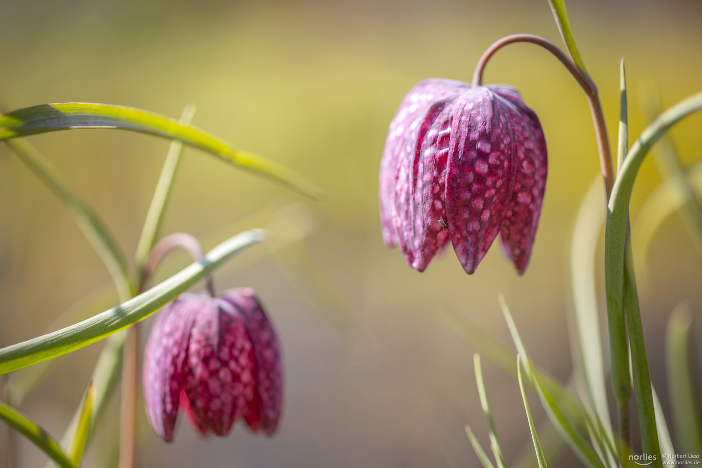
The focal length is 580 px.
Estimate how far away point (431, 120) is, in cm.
11.4
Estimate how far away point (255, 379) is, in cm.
14.1
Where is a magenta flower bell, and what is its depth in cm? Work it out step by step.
Position in the image: (462, 174)
Edges: (466, 272), (474, 87)
Span in pixels = √((474 − 466)² + (272 − 87)²) = 185 px
Physical span ≈ 3.6 cm
Depth = focal length × physical span / span in pixels = 580 × 3.6 / 185 = 11.3 cm
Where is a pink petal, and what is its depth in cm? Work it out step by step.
Position in the image: (525, 180)
Edges: (518, 93), (521, 273)
Span in pixels = √((521 − 518)² + (273 − 93)²) = 180 px
Physical span ≈ 3.6 cm
Depth = focal length × physical span / span in pixels = 580 × 3.6 / 180 = 11.6 cm
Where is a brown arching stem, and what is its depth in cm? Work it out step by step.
Position in the image: (597, 132)
Edges: (541, 37), (629, 440)
Span in pixels = √((629 − 541)² + (440 − 37)²) = 412 px
Physical span ≈ 8.3 cm
Depth = focal length × physical span / span in pixels = 580 × 8.3 / 412 = 11.7 cm
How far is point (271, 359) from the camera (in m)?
0.144
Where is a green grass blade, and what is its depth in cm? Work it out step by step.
Position in the image: (619, 313)
Edges: (621, 64), (627, 443)
Span in pixels = √((627 − 621)² + (443 − 64)²) = 379 px
Physical span ≈ 7.5 cm
Depth = focal length × physical span / span in pixels = 580 × 7.5 / 379 = 11.5 cm
